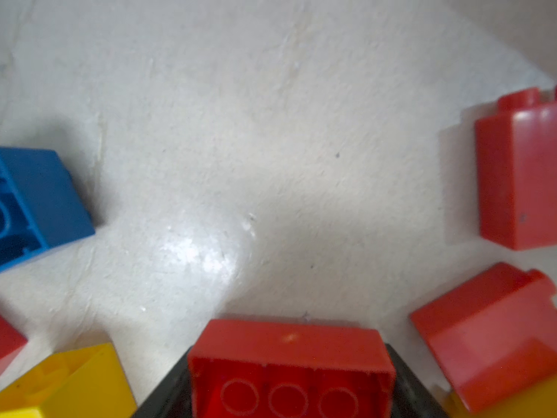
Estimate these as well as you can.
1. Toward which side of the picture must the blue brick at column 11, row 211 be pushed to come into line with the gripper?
right
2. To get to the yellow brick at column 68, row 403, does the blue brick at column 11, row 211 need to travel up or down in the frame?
down
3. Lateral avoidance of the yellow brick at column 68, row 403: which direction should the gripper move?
right
